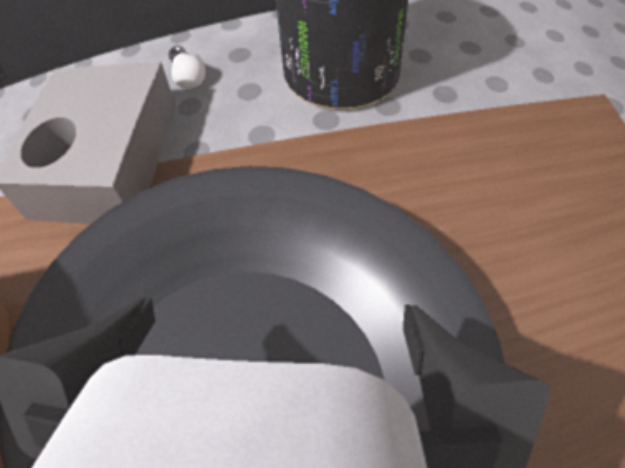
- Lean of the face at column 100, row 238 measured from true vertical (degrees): 61°
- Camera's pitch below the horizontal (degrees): 60°
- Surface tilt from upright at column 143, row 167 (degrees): 0°
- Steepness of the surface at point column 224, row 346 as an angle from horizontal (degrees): 0°
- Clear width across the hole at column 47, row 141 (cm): 4cm
